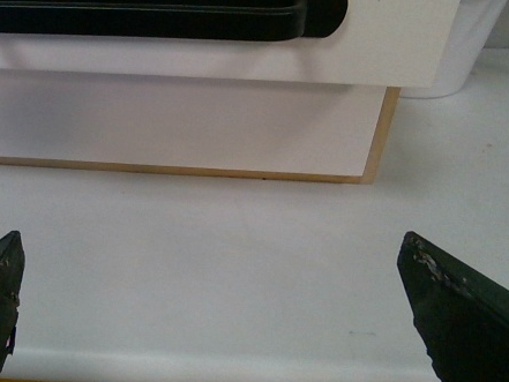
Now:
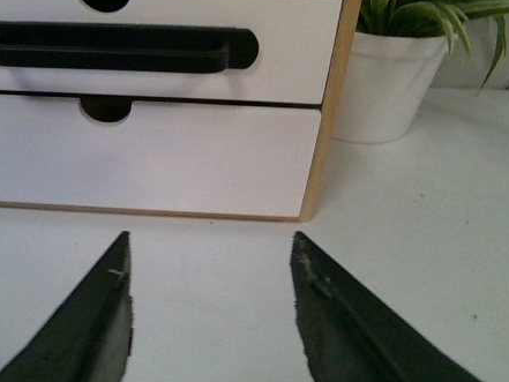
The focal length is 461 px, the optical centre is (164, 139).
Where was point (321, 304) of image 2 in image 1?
on the gripper
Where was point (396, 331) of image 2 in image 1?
on the gripper
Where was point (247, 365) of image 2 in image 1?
[325, 307]
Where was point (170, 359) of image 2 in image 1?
[239, 301]
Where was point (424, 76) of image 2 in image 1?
[486, 21]
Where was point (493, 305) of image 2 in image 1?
out of view
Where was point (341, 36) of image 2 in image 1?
out of view
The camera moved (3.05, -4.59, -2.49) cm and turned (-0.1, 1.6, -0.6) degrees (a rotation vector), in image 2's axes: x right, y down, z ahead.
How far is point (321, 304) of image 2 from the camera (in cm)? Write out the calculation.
In image 1: it moves with the camera, so can't triangulate
Depth by eye ≈ 8.2 cm
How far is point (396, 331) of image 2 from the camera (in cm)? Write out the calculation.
In image 1: it moves with the camera, so can't triangulate
Depth by eye ≈ 7.0 cm
